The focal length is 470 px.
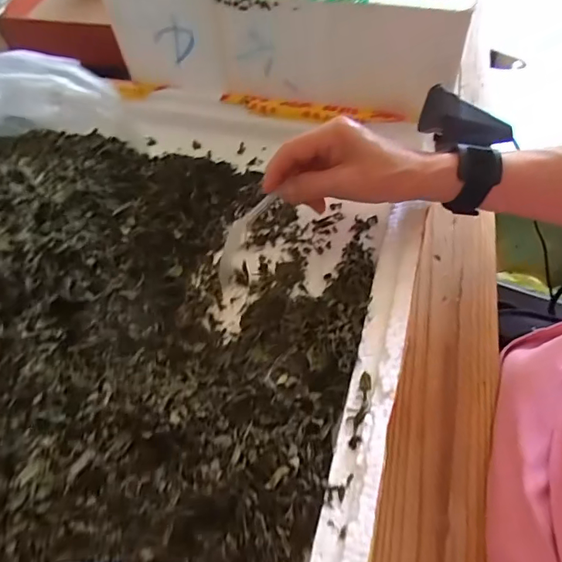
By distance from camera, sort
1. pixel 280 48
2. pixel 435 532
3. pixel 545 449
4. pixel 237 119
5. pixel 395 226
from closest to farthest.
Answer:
1. pixel 545 449
2. pixel 435 532
3. pixel 395 226
4. pixel 280 48
5. pixel 237 119

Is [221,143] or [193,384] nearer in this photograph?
[193,384]

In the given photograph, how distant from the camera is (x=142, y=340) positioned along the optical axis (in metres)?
0.36

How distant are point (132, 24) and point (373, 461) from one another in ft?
1.48

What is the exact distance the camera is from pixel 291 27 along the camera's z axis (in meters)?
0.42

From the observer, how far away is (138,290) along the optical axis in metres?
0.38

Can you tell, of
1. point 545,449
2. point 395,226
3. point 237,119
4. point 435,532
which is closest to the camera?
point 545,449

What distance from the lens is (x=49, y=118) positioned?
1.332 ft

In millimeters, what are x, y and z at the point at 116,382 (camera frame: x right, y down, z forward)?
(-107, 65, 322)

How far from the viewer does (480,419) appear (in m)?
0.34

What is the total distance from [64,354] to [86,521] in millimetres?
104

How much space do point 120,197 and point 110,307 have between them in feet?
0.30

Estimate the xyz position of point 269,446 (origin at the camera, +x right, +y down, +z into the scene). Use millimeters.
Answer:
(-6, 98, 295)

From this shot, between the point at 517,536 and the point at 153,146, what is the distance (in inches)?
18.37

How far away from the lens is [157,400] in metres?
0.30

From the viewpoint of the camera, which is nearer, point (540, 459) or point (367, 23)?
point (540, 459)

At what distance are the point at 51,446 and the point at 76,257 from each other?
0.13 m

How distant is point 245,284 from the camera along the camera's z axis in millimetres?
400

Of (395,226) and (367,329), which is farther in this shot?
(395,226)

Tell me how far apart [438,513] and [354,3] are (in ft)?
1.33

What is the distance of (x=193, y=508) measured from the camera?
286 mm

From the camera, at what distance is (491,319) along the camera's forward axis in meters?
0.39

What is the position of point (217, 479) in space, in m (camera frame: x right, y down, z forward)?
(-0.036, 0.113, 0.288)
